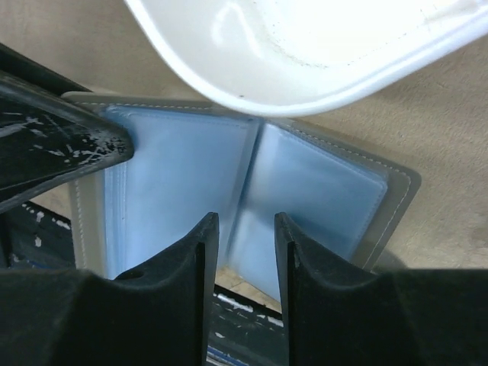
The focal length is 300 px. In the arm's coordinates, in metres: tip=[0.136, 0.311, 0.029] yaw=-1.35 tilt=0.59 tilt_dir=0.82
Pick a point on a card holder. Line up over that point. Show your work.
Card holder: pixel (206, 158)
Spot straight below the gripper: (257, 204)
Offset right in the picture ≈ -0.020 m
Offset up in the picture ≈ 0.029 m
Picture right, in the arm's axes = (cos(yaw), sin(yaw)) = (cos(-1.35), sin(-1.35)) = (0.219, -0.976)
Picture up, in the arm's axes = (-sin(yaw), cos(yaw)) = (0.976, 0.219)
Move = offset right × picture right + offset up × picture up = -0.020 × (0.219, -0.976) + 0.029 × (0.976, 0.219) = (0.024, 0.026) m
New position = tip + move = (0.136, 0.311) + (0.024, 0.026) = (0.160, 0.337) m
Distance to move = √(0.024² + 0.026²) = 0.035 m
Lined up before the move (within 0.02 m)? 0.035 ≥ 0.02, so no
